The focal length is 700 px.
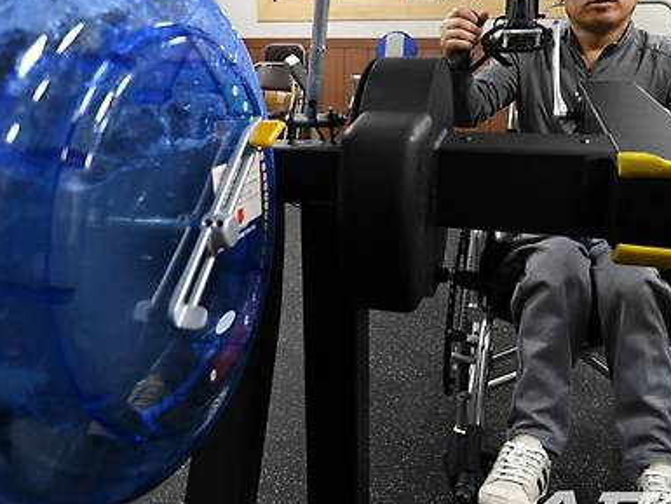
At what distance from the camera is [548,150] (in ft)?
1.49

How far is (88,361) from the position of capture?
411mm

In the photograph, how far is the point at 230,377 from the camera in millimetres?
564

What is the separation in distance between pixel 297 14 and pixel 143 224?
554 cm

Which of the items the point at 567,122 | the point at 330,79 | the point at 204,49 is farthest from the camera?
the point at 330,79

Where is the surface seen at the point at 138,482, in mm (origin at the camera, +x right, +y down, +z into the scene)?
(-137, 159, 488)

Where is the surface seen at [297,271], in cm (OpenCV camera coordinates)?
(-16, 8, 291)

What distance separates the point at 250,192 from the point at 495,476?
913mm

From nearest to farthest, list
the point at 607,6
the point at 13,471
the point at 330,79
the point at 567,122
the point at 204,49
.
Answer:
the point at 13,471, the point at 204,49, the point at 567,122, the point at 607,6, the point at 330,79

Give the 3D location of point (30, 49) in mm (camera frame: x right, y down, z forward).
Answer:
(-166, -110, 368)

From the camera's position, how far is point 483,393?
1.37 metres

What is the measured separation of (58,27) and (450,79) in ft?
0.99

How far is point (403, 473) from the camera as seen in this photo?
1559 millimetres

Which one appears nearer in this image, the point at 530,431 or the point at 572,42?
the point at 530,431

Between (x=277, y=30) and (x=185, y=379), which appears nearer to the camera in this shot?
(x=185, y=379)

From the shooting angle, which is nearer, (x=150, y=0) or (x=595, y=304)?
(x=150, y=0)

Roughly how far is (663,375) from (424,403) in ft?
2.43

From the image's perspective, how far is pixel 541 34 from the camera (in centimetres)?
115

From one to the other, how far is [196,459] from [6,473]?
283mm

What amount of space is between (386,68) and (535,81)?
3.95 feet

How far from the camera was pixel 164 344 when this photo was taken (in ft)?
1.54

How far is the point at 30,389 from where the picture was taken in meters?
0.39

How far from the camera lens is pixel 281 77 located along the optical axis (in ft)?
12.9
